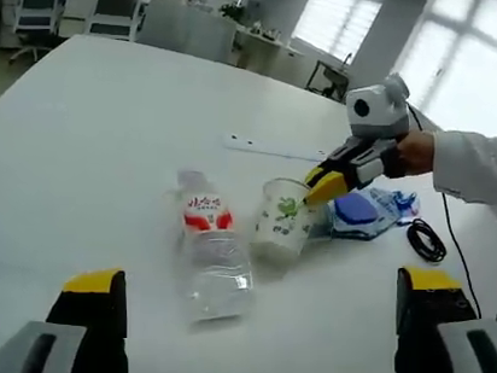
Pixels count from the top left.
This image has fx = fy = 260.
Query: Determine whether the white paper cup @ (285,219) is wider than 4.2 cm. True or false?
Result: true
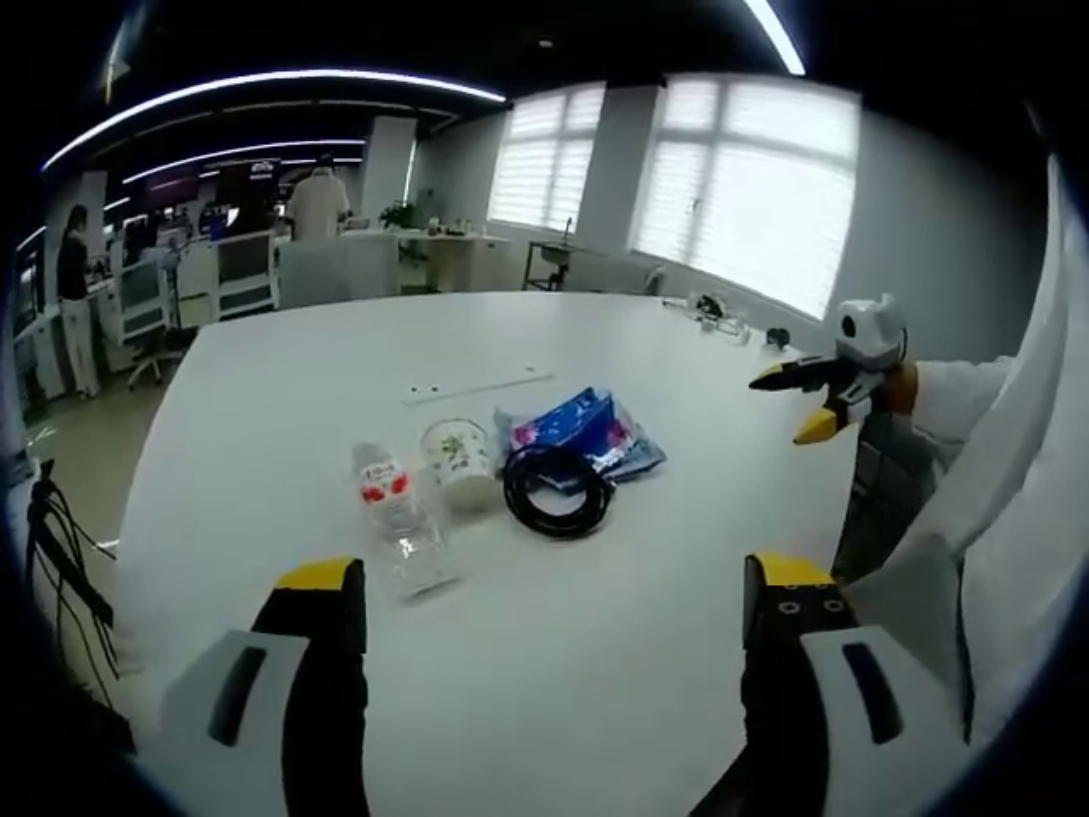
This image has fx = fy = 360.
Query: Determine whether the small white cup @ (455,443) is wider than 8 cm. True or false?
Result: false
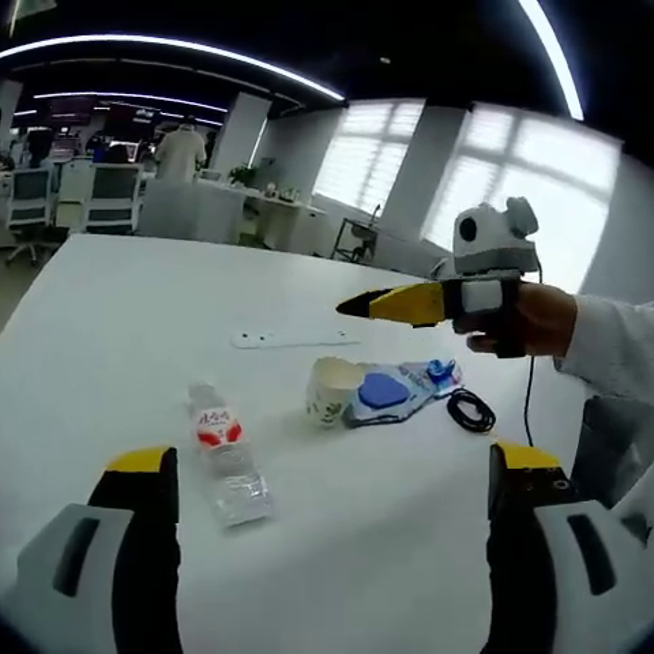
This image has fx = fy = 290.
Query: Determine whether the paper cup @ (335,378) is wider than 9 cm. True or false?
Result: false
